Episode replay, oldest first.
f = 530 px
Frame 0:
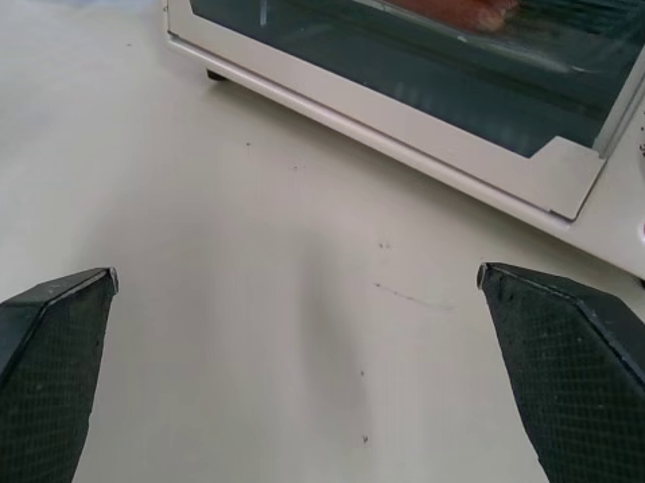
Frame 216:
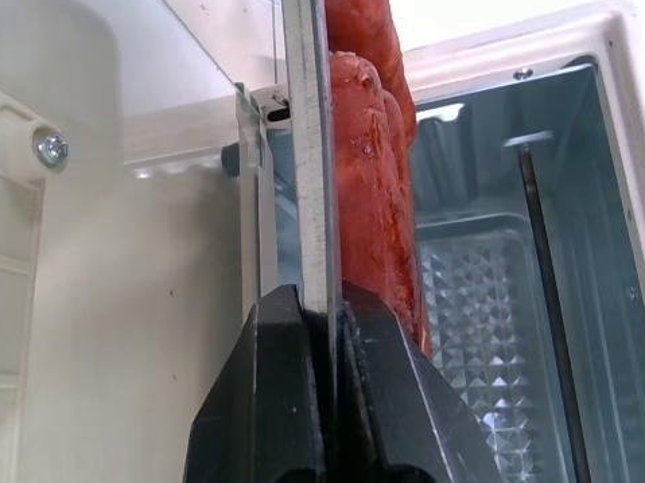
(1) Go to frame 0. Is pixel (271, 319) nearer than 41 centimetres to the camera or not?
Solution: Yes
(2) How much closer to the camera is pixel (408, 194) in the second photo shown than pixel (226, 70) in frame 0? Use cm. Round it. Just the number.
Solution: 18
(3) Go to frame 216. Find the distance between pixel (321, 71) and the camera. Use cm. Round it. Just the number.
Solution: 8
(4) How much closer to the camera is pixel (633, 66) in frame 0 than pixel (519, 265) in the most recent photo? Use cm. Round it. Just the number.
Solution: 17
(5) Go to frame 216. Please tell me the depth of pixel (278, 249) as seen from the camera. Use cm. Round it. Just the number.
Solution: 25
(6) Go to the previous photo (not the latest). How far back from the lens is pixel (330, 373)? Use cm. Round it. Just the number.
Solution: 19
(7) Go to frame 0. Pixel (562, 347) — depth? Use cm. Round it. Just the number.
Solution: 8
